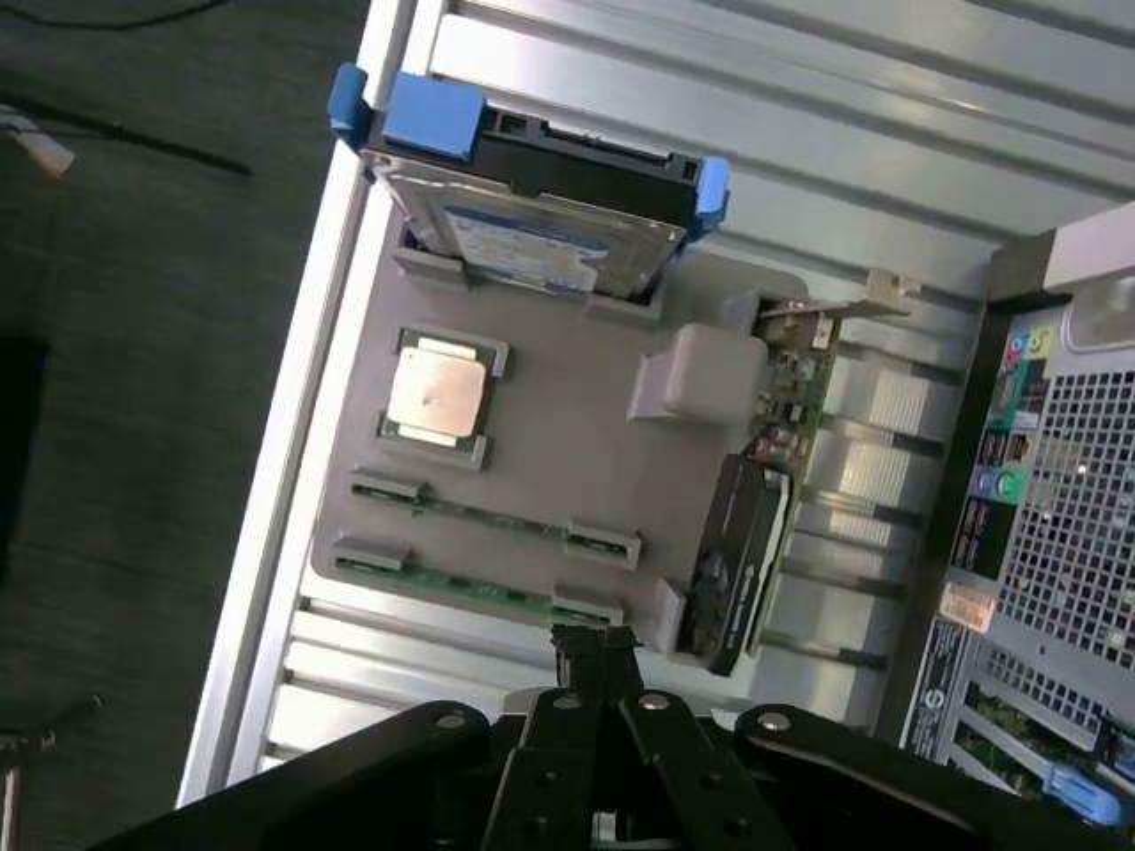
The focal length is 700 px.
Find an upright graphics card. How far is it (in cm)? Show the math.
Pixel: (736, 550)
Opposite edges: (707, 667), (763, 465)
Span in the image = √((763 - 707)² + (667 - 465)²) = 210 px
Physical span ≈ 8.9 cm
Depth = focal length · physical span / span in the image = 700 · 8.9 / 210 = 29.7 cm
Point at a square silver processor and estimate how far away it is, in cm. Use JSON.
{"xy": [438, 394], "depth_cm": 34.1}
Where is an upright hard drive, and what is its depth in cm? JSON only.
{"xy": [532, 231], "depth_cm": 24.5}
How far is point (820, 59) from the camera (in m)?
0.366
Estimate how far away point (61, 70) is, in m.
1.191
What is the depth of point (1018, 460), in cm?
32.5
